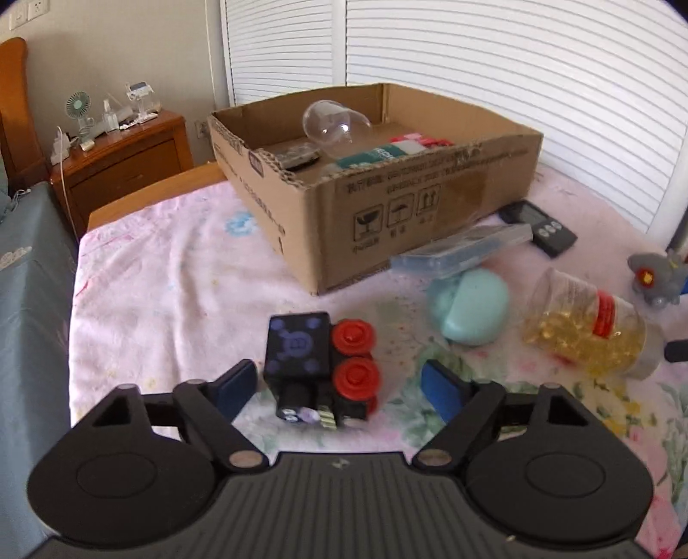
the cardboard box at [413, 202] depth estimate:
7.4 inches
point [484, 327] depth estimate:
6.3 inches
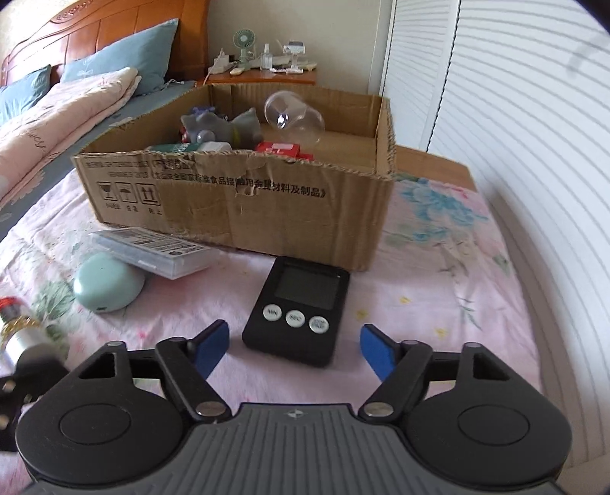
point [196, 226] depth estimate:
7.8 inches
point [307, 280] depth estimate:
7.2 inches
